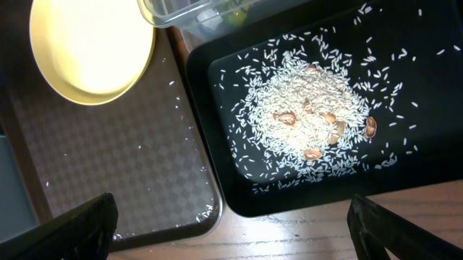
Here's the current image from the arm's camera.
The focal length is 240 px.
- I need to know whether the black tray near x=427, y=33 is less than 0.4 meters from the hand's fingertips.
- Yes
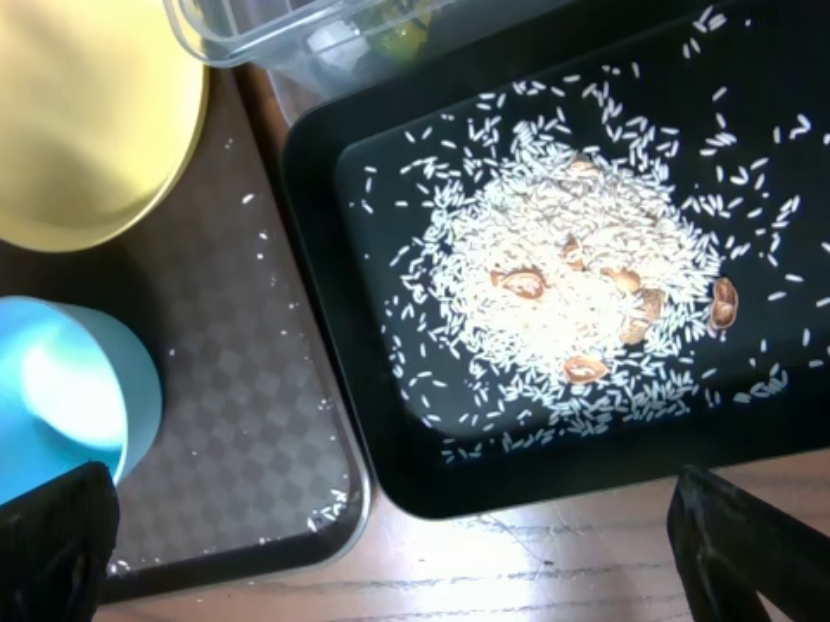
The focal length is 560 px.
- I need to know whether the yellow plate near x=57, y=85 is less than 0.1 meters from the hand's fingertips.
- No
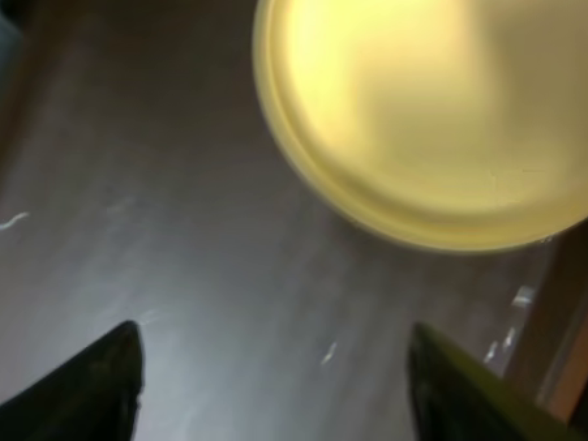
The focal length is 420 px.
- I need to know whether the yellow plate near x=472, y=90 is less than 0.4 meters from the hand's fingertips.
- Yes
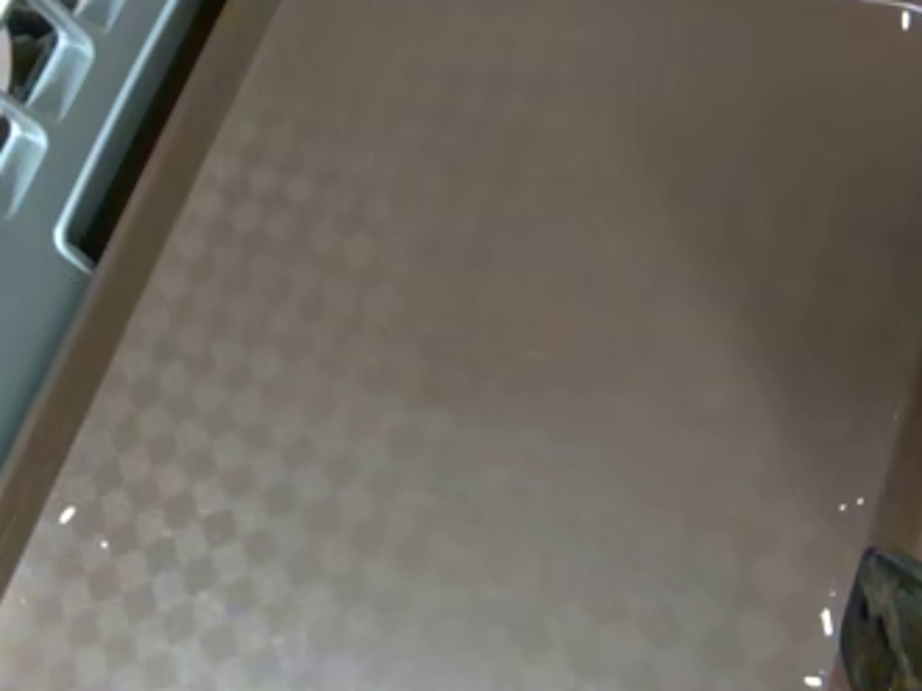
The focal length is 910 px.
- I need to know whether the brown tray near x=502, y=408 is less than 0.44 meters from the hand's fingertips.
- Yes
